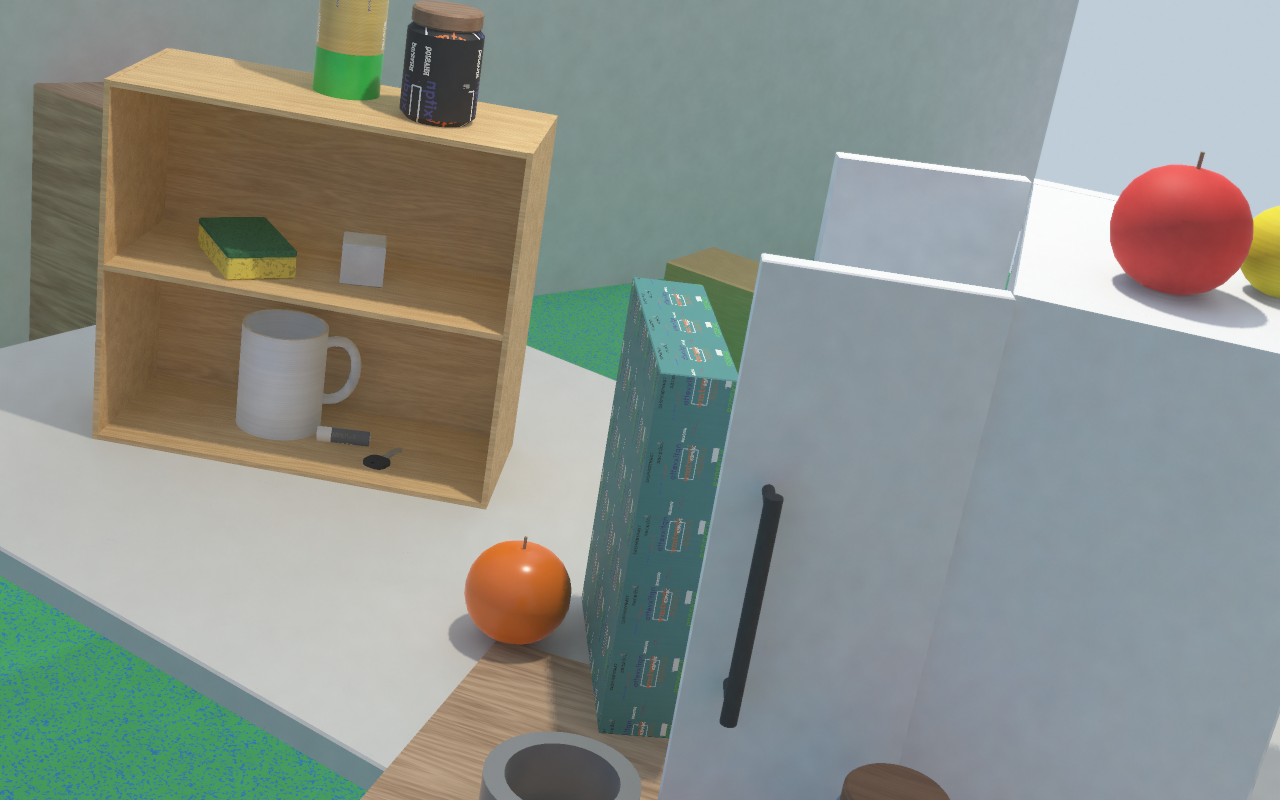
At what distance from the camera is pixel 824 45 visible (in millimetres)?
5222

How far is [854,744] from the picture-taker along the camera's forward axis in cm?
106.4

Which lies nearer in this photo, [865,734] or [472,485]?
[865,734]

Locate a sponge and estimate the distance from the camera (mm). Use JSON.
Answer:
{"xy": [247, 248], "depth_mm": 1498}

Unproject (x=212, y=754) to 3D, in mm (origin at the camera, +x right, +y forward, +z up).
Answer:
(-662, 2602, -549)

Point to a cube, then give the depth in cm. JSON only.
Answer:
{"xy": [363, 259], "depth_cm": 152.2}

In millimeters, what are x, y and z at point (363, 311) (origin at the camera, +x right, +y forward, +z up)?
(-243, 1476, 78)

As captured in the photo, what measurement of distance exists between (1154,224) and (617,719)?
20.57 inches

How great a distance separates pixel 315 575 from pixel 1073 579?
0.646m

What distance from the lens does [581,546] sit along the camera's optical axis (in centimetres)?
149.8

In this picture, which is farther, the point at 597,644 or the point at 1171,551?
the point at 597,644

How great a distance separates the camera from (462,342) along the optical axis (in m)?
1.641

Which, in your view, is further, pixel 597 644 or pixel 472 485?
pixel 472 485

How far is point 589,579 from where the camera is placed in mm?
1366

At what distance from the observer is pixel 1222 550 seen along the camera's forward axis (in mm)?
975

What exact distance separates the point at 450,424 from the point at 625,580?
1.766 feet

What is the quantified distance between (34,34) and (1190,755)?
10.404 feet

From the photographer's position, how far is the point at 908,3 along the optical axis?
541.0 centimetres

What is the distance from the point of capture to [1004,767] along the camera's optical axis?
3.469 feet
